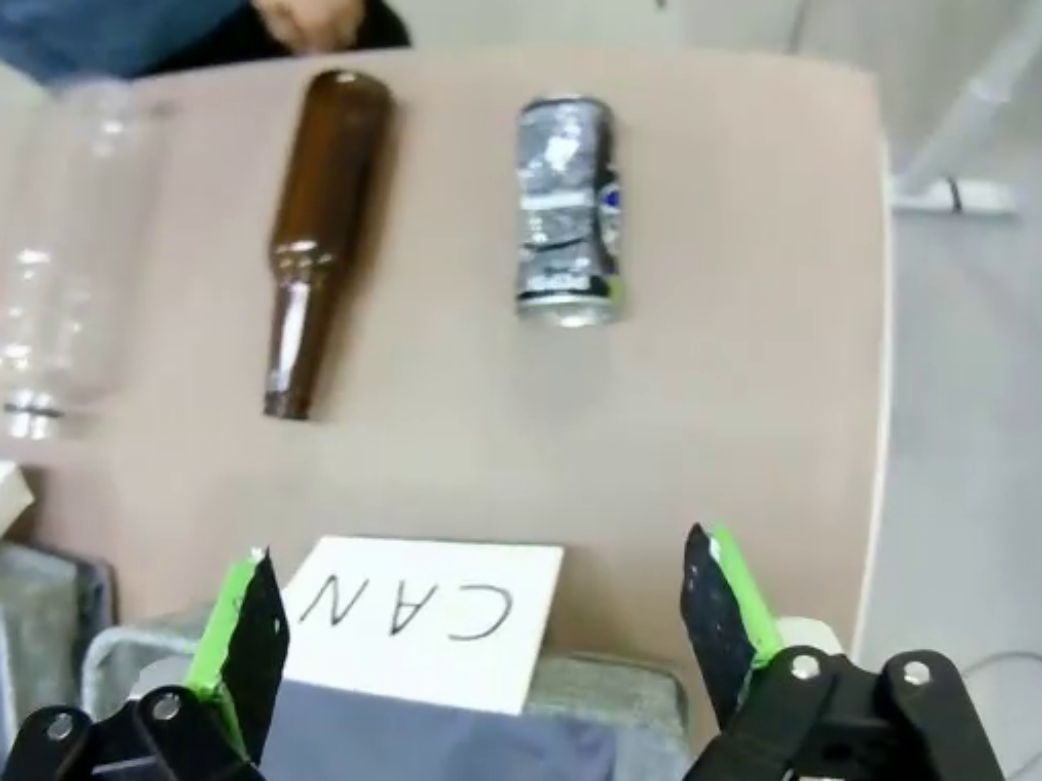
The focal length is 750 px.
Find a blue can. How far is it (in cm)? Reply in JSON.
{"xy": [568, 212], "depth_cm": 34.8}
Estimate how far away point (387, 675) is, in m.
0.288
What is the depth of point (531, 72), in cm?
41.1
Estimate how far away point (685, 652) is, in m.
0.346
